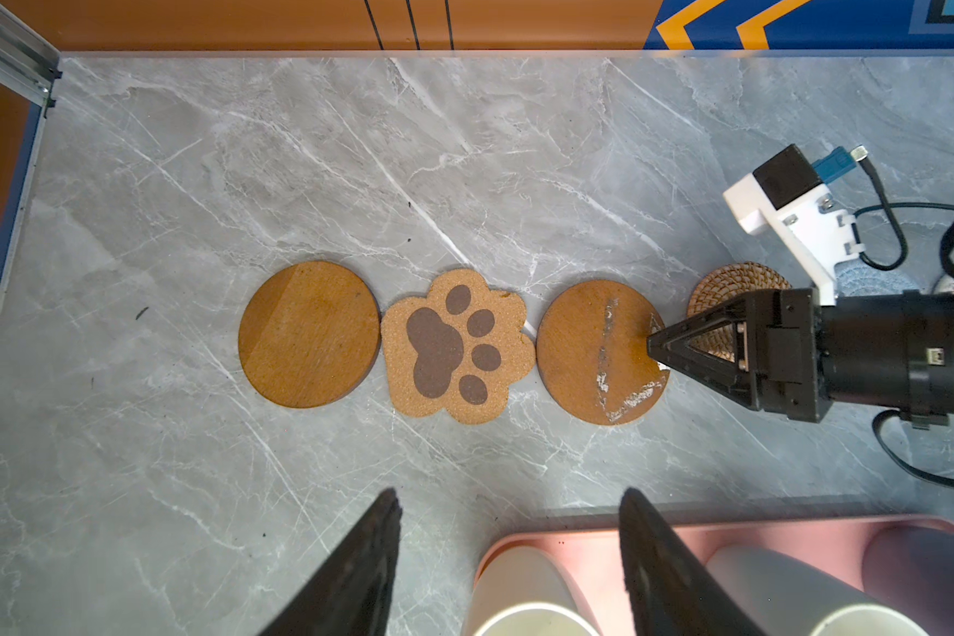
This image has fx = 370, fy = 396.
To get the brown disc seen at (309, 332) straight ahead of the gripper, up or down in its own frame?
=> down
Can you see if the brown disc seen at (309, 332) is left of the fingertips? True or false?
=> True
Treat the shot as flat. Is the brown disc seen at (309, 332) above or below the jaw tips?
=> Above
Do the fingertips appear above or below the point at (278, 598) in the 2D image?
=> Above
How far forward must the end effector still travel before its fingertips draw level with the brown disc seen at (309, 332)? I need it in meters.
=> 0.192
